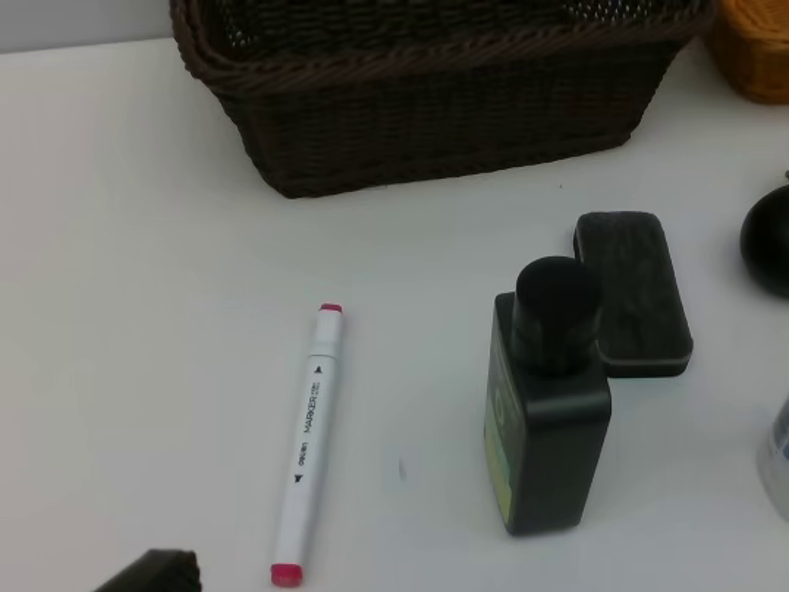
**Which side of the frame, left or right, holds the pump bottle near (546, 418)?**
Right

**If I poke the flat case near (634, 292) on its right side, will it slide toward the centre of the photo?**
Yes

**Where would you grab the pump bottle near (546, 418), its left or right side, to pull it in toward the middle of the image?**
Left

